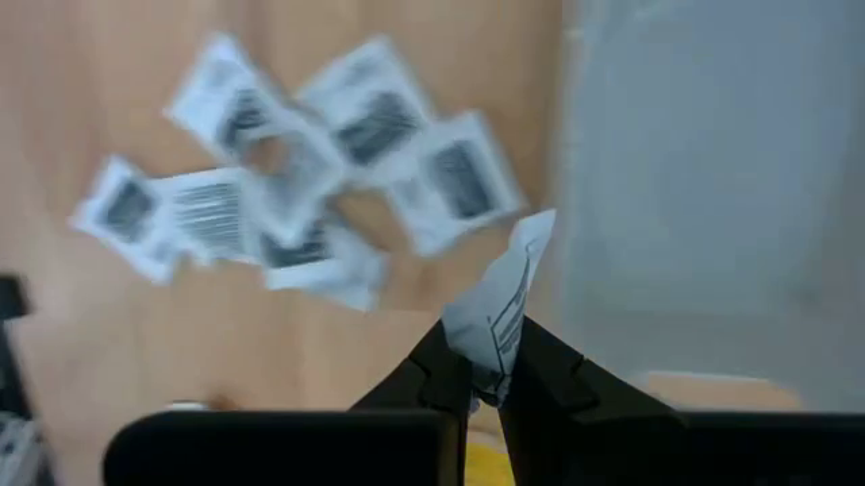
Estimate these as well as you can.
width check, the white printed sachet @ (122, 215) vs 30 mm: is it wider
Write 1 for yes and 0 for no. 1
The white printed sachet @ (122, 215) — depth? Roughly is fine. Roughly 228 mm.
